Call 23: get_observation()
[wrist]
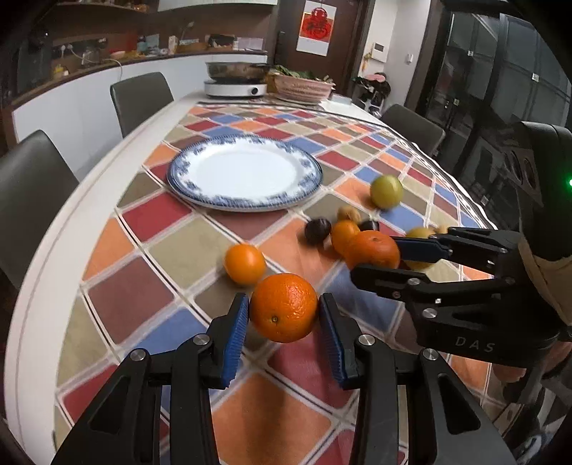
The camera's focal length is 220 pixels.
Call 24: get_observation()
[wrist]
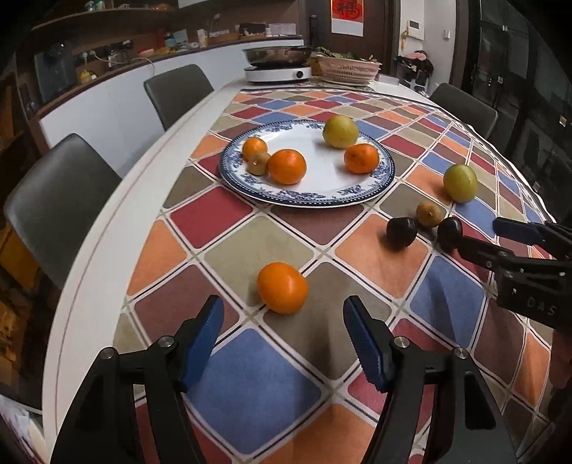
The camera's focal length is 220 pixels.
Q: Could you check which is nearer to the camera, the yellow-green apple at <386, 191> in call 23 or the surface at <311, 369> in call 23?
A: The surface at <311, 369> in call 23
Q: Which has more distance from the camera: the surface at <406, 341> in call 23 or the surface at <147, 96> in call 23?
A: The surface at <147, 96> in call 23
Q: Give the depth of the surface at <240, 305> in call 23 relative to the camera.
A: Approximately 10.7 centimeters
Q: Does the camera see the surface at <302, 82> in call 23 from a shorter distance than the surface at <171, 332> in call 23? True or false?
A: False
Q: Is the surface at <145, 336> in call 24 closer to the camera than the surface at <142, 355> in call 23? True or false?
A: False
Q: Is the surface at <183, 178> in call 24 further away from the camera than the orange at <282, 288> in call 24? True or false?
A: True
